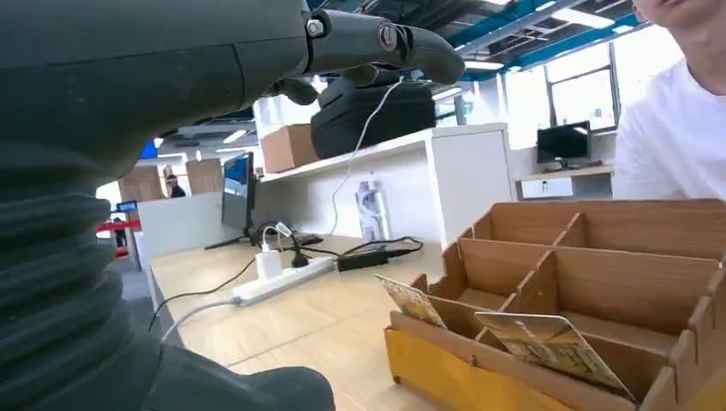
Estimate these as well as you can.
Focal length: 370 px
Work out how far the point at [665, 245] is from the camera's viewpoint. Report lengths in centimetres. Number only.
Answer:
26.5
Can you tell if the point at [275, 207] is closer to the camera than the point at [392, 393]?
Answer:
No
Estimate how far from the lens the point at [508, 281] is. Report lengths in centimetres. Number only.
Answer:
32.9
